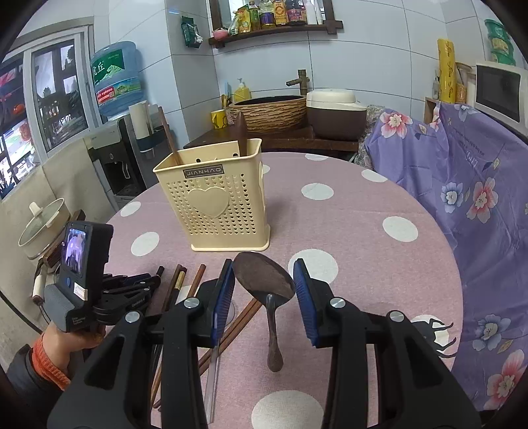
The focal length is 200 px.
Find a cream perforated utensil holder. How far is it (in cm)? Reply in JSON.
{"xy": [215, 194], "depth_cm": 25.3}
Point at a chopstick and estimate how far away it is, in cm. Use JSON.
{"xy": [235, 328], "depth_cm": 21.0}
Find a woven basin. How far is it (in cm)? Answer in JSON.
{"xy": [266, 114], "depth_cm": 75.0}
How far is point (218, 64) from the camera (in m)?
1.007
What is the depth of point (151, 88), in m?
0.803
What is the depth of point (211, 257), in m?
0.314
